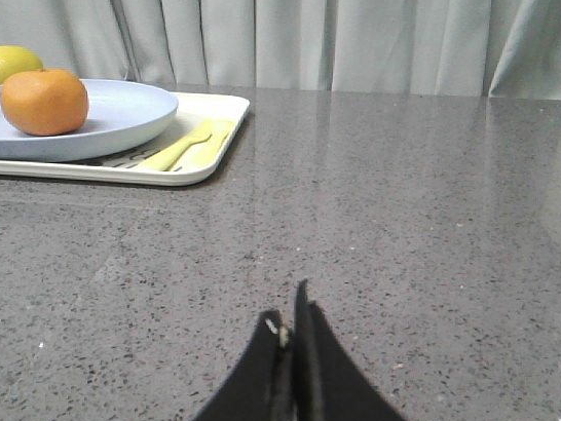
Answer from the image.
What's the camera depth reading for the spot at pixel x=262, y=326? In cm, please.

10.4

How far from the camera would you say the spot at pixel x=140, y=169 is? In cm, please.

41.1

How far is the spot at pixel x=181, y=308 from where the picture was taken? In cm, please.

26.4

